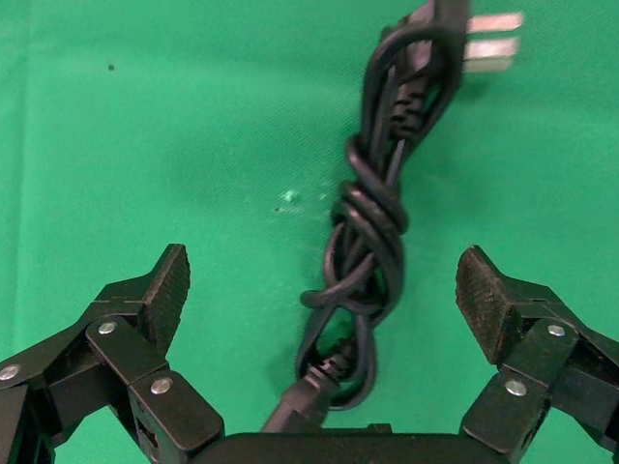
Question: Going by depth from the camera, is the spot at <361, 304> the nearer one relative to the spot at <57, 253>? Return a boolean.
Answer: True

Question: What's the depth of the spot at <351, 252> in this frame (inches)? Just the number.
Answer: 7.2

Question: How much is the distance from the spot at <37, 226> to the spot at <56, 123> (inches)? Just the number.
Answer: 2.3

Question: What's the depth of the spot at <56, 123> in this frame (inches)? Just the number.
Answer: 8.5

Question: depth of the spot at <37, 226>
[inches] Just the number.
Answer: 8.8

Question: distance camera the spot at <487, 192>
[inches] Just the number.
Answer: 8.0

